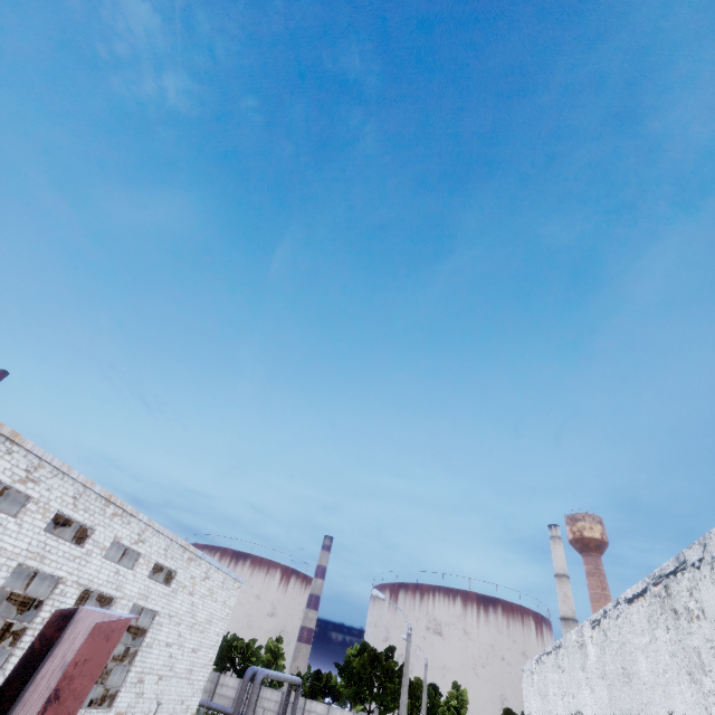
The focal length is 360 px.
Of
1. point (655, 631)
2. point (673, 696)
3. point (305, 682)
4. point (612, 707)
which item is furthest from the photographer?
point (305, 682)

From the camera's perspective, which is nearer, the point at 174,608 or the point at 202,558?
the point at 174,608

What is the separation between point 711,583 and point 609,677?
4654 mm

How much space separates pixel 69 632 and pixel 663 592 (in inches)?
363

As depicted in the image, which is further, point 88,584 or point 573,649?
point 88,584

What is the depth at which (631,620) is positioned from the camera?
6250 millimetres

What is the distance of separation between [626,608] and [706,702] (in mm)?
2194

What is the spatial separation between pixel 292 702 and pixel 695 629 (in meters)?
53.7

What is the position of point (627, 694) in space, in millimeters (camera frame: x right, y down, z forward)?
(4811, 6006, 6375)

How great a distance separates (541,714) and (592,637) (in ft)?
26.1

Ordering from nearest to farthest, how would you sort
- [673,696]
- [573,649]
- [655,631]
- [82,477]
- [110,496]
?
[673,696] < [655,631] < [573,649] < [82,477] < [110,496]

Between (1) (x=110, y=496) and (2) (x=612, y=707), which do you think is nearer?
(2) (x=612, y=707)

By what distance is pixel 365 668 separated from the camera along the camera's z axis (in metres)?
42.7

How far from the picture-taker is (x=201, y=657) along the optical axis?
1183 inches

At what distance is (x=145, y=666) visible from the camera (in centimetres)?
2462

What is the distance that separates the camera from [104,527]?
851 inches

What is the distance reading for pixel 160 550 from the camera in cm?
2570

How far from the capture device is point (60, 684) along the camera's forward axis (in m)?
3.84

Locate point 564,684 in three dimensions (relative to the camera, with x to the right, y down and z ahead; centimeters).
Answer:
(579, 913, 999)

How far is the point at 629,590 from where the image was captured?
250 inches

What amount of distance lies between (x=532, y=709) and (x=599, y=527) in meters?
78.3

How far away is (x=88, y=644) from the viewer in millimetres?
4102

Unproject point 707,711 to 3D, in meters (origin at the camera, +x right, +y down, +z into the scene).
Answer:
(4.26, 4.30, 4.35)
